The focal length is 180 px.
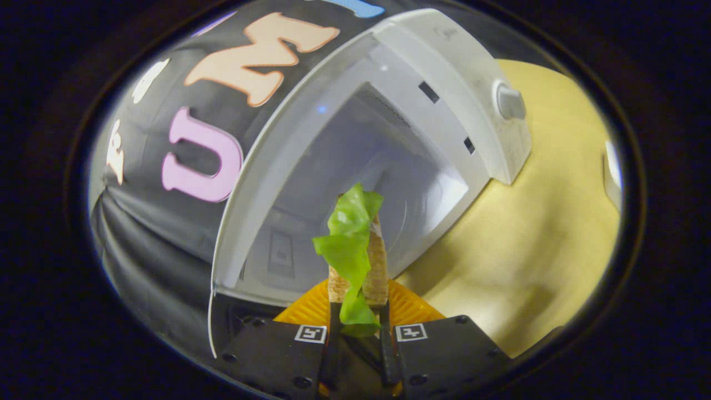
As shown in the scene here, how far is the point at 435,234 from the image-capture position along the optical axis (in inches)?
8.77

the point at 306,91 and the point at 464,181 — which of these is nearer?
the point at 306,91

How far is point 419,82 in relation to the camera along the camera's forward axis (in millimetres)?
99

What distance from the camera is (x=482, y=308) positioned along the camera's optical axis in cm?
14.2

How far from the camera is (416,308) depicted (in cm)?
8.4

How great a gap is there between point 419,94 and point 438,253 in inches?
9.10

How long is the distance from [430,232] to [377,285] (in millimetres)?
147

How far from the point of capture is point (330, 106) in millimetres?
97

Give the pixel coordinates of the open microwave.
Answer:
[444, 72]

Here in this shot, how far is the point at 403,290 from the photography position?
0.104m

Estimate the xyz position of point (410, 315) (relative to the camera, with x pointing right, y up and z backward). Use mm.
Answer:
(30, -70, -77)

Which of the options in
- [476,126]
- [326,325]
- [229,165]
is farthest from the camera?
[229,165]

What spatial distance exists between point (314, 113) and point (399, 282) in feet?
0.915

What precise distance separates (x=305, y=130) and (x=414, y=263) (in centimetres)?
25.3

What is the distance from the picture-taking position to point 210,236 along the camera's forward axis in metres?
0.381

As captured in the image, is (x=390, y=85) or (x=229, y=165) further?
(x=229, y=165)

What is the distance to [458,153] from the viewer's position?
6.20 inches

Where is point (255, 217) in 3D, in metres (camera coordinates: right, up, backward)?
(-0.079, -0.012, -0.122)

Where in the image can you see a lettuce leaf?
(350, 234)
